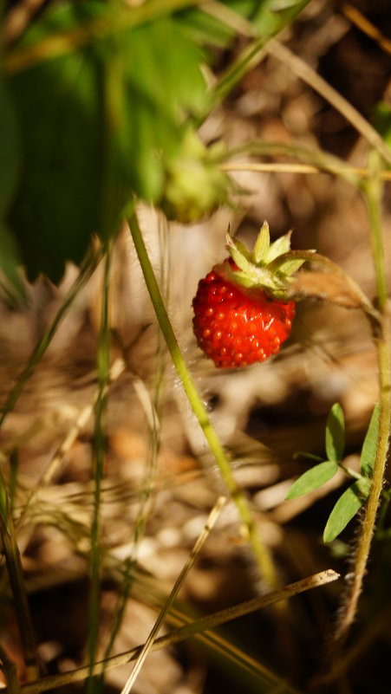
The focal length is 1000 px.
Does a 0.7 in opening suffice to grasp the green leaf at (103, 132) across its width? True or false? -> false
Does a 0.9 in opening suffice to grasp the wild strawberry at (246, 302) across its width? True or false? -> true
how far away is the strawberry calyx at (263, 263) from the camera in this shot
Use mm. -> Roughly 117 mm from the viewpoint.
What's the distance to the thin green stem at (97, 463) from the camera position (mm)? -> Roughly 122 mm.
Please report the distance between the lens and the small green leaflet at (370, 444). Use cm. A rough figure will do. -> Somewhere near 11 cm.
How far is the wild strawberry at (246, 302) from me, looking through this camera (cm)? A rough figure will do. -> It's 12 cm away.
